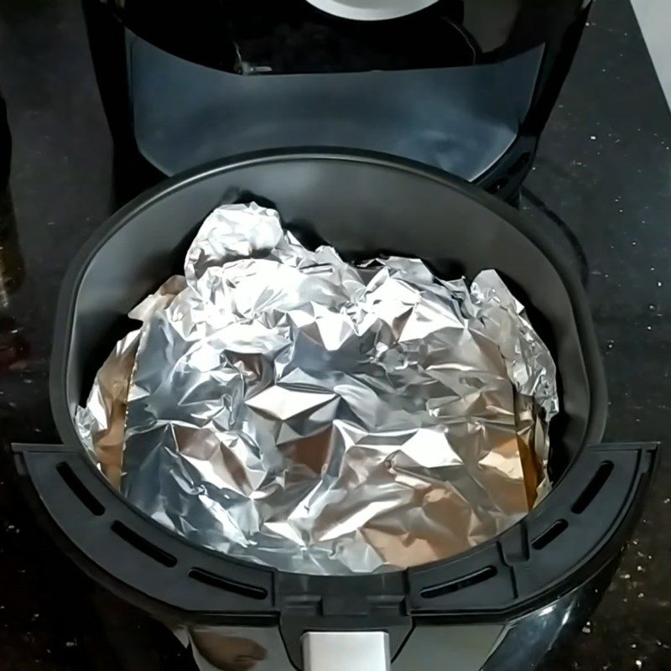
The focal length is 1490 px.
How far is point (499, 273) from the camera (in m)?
0.641
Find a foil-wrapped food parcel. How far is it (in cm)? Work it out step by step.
Pixel: (324, 404)
Endpoints: (96, 381), (545, 428)
Size in pixels = √((545 - 96)² + (428 - 381)²) = 451 px
Actual size ≈ 19.2 cm
Depth = focal length · actual size / size in pixels = 1490 · 19.2 / 451 = 63.4 cm
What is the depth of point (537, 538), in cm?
50.8
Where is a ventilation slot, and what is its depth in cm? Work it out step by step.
Pixel: (227, 585)
Endpoints: (189, 572), (267, 595)
Size in pixels = √((267 - 189)² + (595 - 572)²) = 81 px
Actual size ≈ 2.7 cm
Depth = focal length · actual size / size in pixels = 1490 · 2.7 / 81 = 49.7 cm
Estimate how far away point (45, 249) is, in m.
0.688
